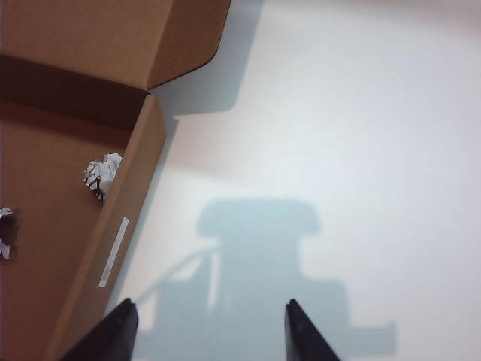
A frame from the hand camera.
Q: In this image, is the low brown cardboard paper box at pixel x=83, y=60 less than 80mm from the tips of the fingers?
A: nope
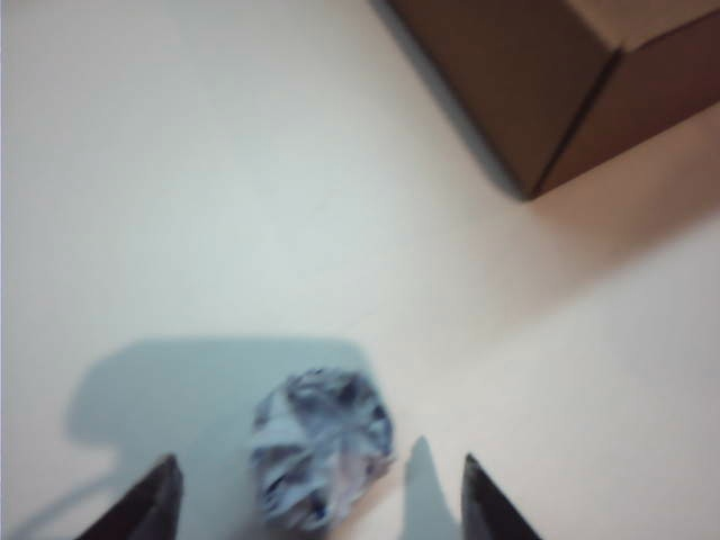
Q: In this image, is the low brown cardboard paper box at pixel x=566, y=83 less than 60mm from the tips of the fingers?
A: nope
